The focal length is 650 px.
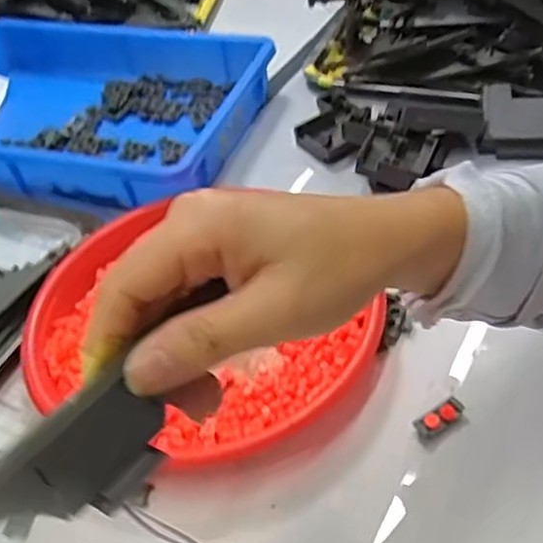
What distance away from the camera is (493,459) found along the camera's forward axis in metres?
0.40

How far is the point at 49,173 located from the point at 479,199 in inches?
17.81

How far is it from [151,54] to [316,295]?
0.64 meters

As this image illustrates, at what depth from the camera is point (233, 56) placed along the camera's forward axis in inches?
28.75

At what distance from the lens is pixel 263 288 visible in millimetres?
210

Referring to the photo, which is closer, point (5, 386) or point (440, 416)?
point (440, 416)

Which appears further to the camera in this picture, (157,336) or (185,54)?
(185,54)

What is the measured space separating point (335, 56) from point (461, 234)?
0.57 meters

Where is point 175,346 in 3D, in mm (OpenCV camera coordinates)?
(-30, 24, 208)

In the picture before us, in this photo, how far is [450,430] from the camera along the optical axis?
1.343 ft

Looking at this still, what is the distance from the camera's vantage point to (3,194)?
0.65 m

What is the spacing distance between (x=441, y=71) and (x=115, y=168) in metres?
0.35

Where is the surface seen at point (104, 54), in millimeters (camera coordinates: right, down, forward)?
(-201, -261, 800)

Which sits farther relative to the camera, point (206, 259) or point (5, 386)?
point (5, 386)

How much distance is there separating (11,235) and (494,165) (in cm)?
45.4

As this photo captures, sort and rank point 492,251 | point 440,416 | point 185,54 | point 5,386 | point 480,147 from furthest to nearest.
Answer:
point 185,54, point 480,147, point 5,386, point 440,416, point 492,251

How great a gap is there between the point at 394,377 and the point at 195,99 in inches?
16.64

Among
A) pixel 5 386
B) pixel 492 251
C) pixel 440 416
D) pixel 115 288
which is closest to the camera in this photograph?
pixel 115 288

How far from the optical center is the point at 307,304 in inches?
8.54

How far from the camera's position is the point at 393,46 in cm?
66.3

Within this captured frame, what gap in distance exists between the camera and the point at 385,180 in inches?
22.01

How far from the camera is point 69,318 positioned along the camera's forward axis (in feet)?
1.67

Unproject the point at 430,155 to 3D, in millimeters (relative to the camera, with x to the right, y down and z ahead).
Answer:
(141, -103, 574)
